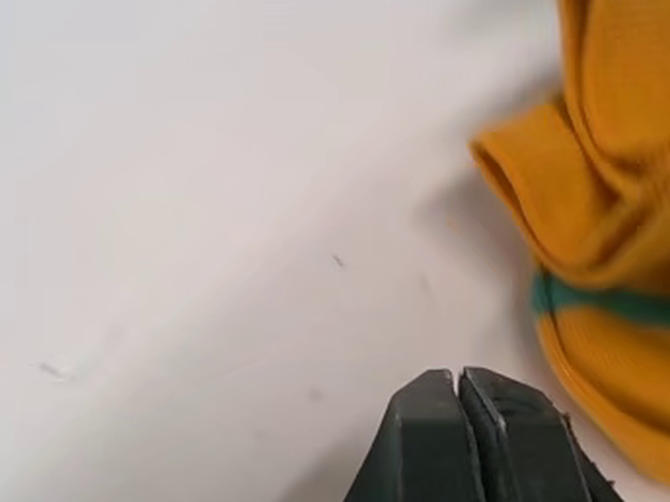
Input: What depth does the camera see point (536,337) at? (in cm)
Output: ~14.9 cm.
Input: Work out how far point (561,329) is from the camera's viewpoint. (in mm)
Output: ~131 mm.
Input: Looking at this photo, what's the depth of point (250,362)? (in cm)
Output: ~13.7 cm.
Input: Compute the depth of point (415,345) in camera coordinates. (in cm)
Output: ~14.4 cm.
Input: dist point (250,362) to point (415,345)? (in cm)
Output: ~3.1 cm.
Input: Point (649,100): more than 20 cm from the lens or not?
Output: No.
